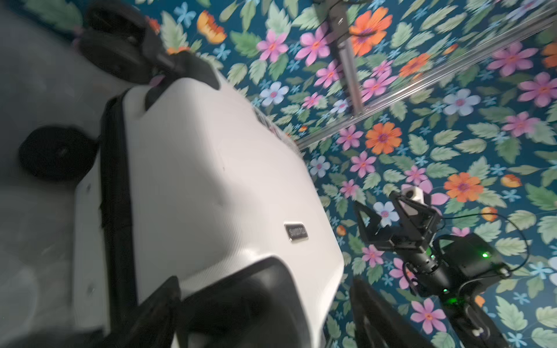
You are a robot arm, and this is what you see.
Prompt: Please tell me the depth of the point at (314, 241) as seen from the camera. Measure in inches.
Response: 9.6 inches

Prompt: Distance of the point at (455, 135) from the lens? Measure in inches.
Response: 25.7 inches

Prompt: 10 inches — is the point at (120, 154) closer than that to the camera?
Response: Yes

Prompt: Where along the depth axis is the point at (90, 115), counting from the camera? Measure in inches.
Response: 12.0 inches

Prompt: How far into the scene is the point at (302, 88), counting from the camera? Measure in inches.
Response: 24.1 inches

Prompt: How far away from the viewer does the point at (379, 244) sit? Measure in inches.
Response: 15.4 inches

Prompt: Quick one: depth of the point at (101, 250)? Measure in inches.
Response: 7.2 inches

